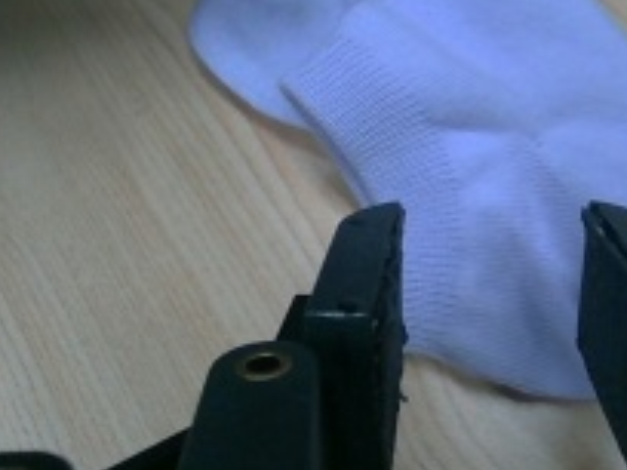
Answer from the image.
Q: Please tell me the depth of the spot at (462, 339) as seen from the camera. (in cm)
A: I'd say 12.0 cm.
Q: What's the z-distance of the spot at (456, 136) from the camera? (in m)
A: I'd say 0.113 m.
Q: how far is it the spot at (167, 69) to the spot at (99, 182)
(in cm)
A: I'd say 3.4 cm.
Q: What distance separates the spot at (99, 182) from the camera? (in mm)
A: Around 165 mm.
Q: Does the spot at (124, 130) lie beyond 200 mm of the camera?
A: No
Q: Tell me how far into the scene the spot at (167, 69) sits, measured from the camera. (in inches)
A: Maybe 6.9 in.
